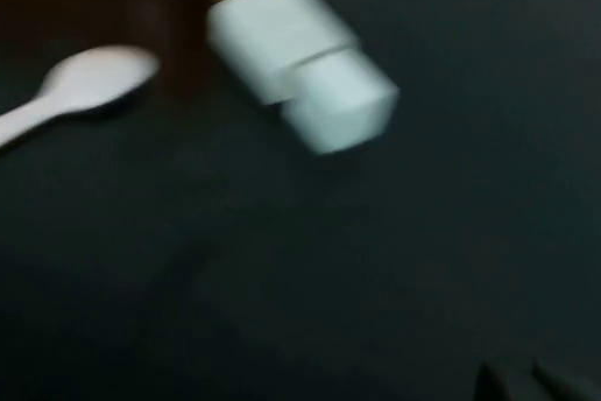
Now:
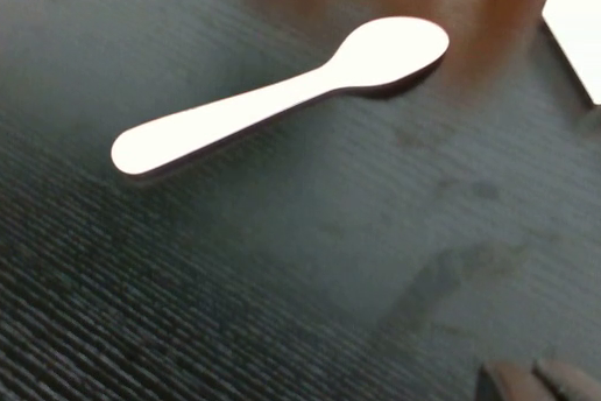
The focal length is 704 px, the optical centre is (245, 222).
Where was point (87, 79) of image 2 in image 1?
out of view
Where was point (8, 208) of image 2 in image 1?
out of view
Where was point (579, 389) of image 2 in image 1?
on the gripper
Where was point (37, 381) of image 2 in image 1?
out of view
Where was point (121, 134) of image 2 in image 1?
out of view
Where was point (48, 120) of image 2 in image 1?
out of view
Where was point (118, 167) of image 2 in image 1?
out of view
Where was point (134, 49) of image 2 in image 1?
out of view
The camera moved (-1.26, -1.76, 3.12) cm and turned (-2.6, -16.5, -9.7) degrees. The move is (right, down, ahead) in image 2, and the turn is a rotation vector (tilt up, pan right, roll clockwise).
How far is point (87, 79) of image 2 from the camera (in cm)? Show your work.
Match in image 1: out of view, so can't triangulate
Depth ≈ 33.4 cm
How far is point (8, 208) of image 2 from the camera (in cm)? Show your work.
Match in image 1: out of view, so can't triangulate
Depth ≈ 30.6 cm
